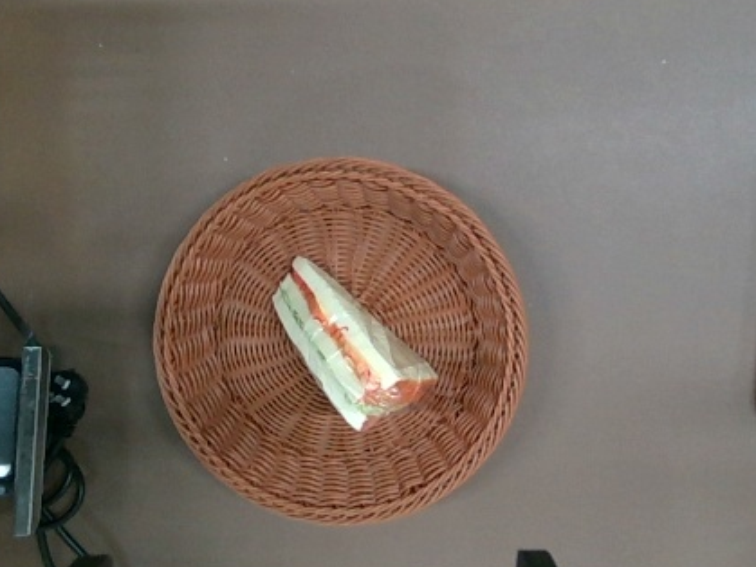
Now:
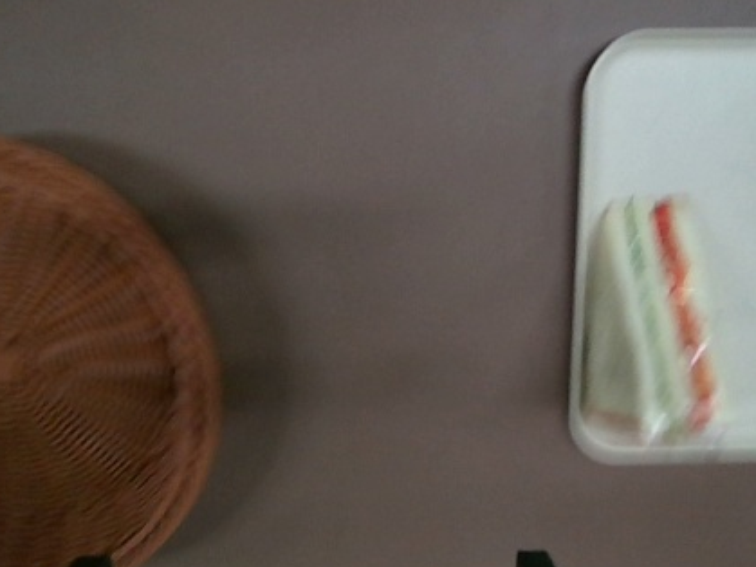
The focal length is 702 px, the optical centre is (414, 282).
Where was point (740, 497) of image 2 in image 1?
out of view
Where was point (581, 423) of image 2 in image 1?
out of view
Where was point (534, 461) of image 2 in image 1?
[734, 435]
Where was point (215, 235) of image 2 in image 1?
[515, 249]
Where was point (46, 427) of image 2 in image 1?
hidden
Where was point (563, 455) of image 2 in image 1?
out of view
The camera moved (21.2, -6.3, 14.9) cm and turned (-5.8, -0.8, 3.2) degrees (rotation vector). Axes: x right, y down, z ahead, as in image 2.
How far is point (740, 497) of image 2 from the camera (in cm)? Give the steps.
In image 1: out of view, so can't triangulate
Depth ≈ 46.7 cm
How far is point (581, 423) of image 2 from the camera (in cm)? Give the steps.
In image 1: out of view, so can't triangulate
Depth ≈ 45.6 cm
